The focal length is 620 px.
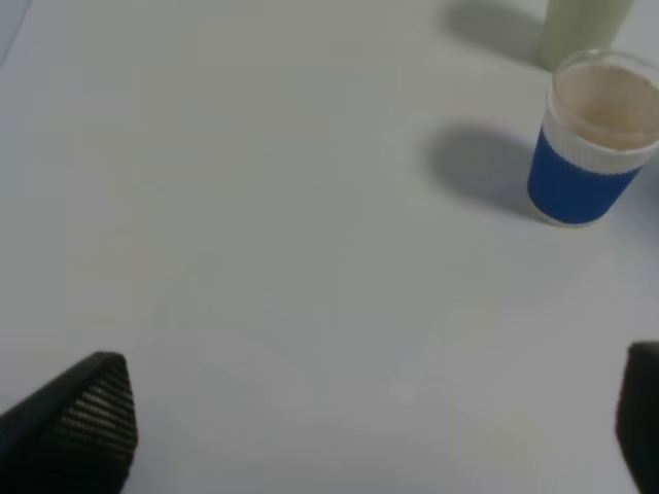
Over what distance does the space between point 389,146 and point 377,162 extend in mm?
18

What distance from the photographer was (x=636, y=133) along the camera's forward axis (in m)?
0.331

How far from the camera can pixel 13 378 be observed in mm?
358

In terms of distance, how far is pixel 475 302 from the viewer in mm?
383

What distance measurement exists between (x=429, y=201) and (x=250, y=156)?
5.18 inches

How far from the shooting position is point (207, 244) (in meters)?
0.407

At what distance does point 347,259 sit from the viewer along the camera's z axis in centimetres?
40.0

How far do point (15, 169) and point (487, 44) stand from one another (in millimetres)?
373

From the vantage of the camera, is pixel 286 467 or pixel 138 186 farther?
pixel 138 186

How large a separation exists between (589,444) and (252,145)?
290 millimetres

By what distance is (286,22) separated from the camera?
531 mm

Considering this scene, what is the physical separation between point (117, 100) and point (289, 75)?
5.23 inches

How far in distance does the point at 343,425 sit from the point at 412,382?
4.6cm

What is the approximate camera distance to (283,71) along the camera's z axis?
0.498 m

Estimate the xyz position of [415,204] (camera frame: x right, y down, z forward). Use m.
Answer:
(0.055, -0.032, 0.424)

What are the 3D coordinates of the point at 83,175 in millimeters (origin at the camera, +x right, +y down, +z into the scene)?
(-175, -53, 439)

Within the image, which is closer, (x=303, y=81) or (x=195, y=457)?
(x=195, y=457)

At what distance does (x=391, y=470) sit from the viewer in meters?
0.328

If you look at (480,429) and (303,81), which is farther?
(303,81)

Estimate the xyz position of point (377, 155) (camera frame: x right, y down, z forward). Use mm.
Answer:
(30, -68, 448)

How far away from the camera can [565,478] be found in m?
0.327
